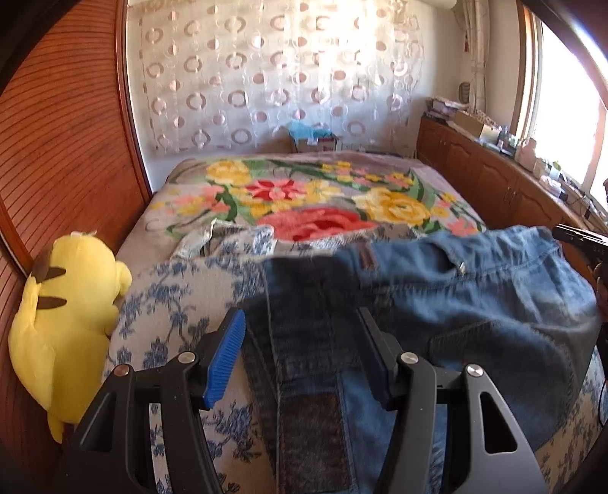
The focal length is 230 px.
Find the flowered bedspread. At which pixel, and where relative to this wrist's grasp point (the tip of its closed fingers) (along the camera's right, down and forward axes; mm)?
[323,198], offset (92, -244, 698)

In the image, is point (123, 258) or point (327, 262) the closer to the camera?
point (327, 262)

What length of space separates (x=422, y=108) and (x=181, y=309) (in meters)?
2.184

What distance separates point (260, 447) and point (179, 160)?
6.422 ft

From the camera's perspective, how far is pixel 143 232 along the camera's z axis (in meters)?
0.591

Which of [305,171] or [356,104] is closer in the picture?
[305,171]

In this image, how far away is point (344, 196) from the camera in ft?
2.773

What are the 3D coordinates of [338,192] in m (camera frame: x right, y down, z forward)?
(0.152, -0.240, 0.862)

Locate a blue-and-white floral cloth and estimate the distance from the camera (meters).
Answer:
[182, 304], 0.190 meters

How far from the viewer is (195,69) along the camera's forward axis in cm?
113.1

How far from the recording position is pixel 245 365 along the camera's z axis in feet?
0.508

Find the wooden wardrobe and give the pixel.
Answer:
(68,152)

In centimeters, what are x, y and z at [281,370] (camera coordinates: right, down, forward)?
(-1.1, 7.8, 14.7)

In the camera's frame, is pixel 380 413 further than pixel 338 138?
No

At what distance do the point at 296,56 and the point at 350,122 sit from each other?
2.186ft

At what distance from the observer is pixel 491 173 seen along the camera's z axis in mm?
1041

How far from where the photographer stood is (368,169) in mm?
1050

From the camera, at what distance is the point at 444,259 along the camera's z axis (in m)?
0.171

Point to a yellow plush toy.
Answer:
(65,304)

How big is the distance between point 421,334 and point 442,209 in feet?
2.906

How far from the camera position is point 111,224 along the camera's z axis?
2.001 feet
